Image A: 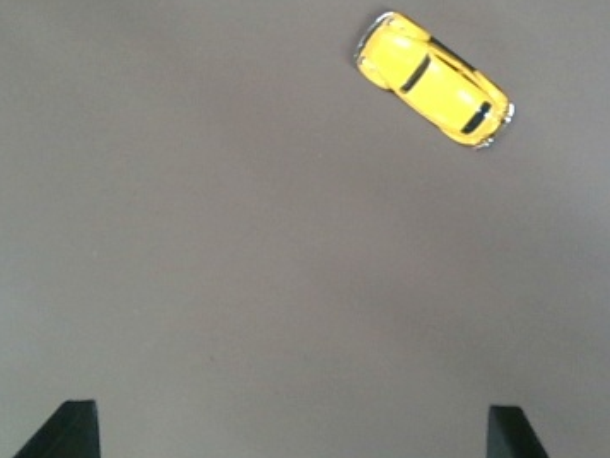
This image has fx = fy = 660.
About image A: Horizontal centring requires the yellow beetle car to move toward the left.
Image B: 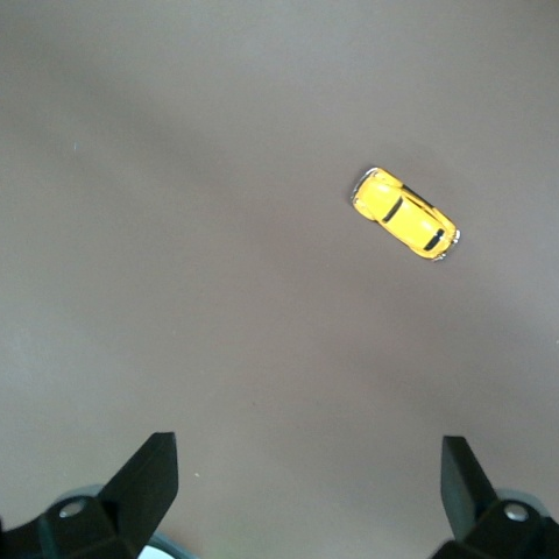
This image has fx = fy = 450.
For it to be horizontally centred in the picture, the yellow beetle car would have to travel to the left.
